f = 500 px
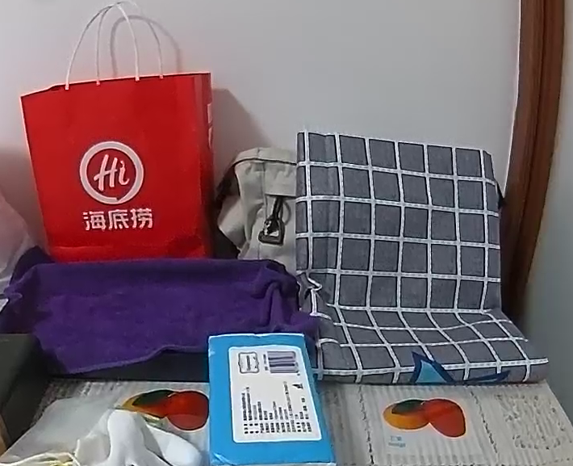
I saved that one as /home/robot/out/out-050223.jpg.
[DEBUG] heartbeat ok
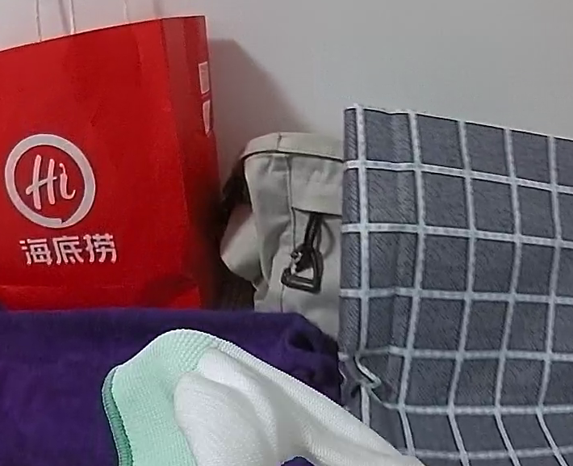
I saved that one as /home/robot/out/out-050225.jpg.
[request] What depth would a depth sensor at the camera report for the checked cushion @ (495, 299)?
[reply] 33.4 cm
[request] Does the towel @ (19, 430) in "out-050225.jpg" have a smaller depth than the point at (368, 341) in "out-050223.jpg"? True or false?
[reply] true
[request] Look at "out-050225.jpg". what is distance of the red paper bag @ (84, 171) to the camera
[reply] 37.1 cm
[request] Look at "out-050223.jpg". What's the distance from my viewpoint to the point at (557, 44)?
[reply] 64.8 cm
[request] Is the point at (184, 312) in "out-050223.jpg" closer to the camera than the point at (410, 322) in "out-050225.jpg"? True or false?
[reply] false
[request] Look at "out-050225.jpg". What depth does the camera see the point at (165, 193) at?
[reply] 38.1 cm
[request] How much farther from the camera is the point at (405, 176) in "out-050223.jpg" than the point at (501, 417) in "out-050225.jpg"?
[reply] 27.6 cm
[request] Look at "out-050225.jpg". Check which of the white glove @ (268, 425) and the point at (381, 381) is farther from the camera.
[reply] the point at (381, 381)
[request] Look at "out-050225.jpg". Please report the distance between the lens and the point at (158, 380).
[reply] 13.8 cm
